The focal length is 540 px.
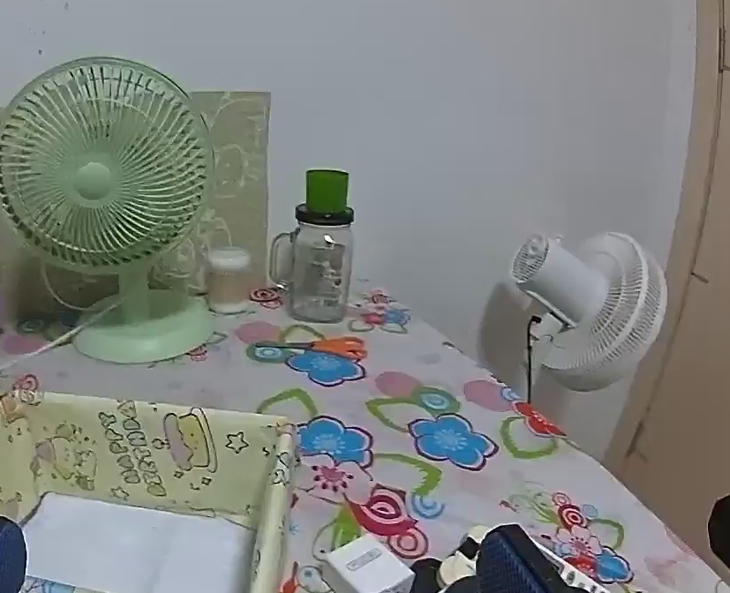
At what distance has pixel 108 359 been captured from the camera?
0.542 m

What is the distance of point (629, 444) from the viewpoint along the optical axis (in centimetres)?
137.3

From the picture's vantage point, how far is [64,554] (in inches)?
11.27

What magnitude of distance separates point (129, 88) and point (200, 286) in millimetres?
360

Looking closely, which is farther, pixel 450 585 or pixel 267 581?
pixel 450 585

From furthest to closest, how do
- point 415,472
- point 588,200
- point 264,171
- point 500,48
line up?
point 588,200
point 500,48
point 264,171
point 415,472

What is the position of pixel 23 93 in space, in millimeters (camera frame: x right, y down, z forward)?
(-289, -194, 389)

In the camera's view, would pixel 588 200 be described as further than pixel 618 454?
No

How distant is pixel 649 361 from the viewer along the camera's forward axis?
1314 mm

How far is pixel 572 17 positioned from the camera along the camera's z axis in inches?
34.63

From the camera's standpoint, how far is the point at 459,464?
0.451m

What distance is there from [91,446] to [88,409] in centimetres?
2.9

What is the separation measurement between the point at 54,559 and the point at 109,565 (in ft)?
0.130

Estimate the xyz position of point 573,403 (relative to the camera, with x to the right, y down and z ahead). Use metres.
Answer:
(0.551, 0.258, 1.324)

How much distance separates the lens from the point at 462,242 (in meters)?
0.939

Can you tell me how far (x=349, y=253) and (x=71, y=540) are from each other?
1.530 ft

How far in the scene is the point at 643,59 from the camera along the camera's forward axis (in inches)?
39.67

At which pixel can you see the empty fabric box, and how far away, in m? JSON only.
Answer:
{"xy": [146, 508], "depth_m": 0.337}
